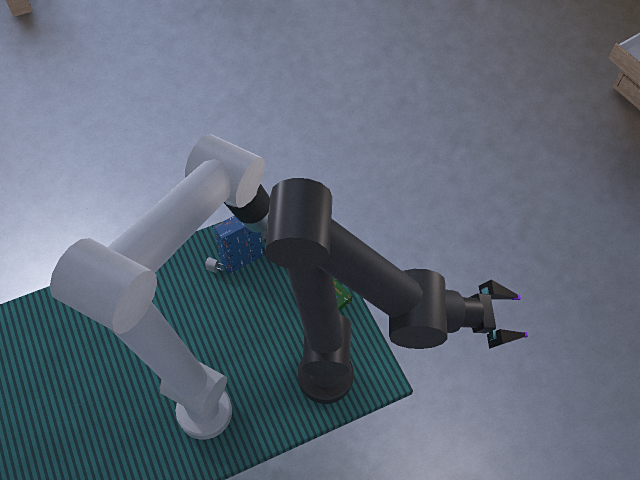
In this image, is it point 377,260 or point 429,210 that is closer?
point 377,260

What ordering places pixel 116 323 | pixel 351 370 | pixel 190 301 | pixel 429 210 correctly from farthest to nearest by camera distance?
pixel 429 210 > pixel 190 301 > pixel 351 370 > pixel 116 323

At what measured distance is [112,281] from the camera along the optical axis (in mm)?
877

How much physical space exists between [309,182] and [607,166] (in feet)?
7.285

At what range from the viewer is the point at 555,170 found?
2.914 metres

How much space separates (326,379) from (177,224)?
2.084 ft

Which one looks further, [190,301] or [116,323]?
[190,301]

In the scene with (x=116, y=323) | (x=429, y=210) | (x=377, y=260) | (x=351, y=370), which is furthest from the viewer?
(x=429, y=210)

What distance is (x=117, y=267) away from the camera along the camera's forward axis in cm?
89.0

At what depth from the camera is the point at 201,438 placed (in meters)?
1.531

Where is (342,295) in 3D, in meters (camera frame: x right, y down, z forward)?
(0.052, 0.128, 1.686)

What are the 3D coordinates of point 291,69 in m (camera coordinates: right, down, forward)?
(-0.124, -0.743, 3.177)

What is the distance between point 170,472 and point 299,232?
2.474ft

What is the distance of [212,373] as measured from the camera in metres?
1.395

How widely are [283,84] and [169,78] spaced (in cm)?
49.3

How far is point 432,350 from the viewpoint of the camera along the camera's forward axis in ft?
8.256

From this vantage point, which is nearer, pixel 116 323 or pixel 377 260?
pixel 116 323

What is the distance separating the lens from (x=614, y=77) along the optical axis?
3.172 m

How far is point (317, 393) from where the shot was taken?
155.9 centimetres

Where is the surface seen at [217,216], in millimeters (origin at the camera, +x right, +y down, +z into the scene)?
(-392, -90, 2786)

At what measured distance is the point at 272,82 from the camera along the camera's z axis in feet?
10.293

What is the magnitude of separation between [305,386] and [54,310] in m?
0.616

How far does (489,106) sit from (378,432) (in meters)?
1.483
